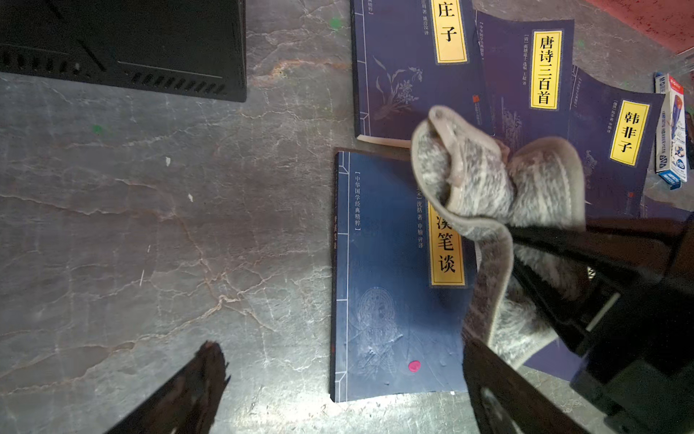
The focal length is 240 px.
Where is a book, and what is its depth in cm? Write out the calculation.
Location: (415, 47)
Edges: (353, 74), (482, 69)
Apparent size = sqrt((482 - 353)^2 + (74 - 69)^2) = 129 px
Physical size: about 13.2 cm
Distance from the camera = focal length * physical size / apparent size = 240 * 13.2 / 129 = 24.6 cm
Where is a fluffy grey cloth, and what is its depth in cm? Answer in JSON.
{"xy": [492, 192], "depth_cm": 14.8}
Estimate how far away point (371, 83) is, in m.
0.231
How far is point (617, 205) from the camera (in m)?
0.317
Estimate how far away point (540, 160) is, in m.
0.138
